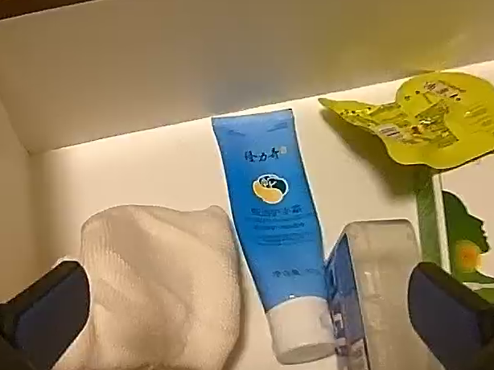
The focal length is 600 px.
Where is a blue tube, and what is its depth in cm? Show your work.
Pixel: (267, 211)
Endpoints: (240, 249), (321, 229)
Apparent span = sqrt((321 - 240)**2 + (249 - 229)**2) = 83 px
Actual span ~ 4.2 cm
Depth = focal length * actual span / apparent span = 600 * 4.2 / 83 = 30.4 cm
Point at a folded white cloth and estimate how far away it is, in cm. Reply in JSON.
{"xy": [162, 292], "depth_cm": 24.5}
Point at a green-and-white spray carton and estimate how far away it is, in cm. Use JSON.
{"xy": [492, 236], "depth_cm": 27.5}
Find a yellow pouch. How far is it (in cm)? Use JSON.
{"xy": [436, 119], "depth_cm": 31.1}
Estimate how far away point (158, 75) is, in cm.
29.8
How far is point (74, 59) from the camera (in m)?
0.27
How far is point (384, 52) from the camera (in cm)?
33.6
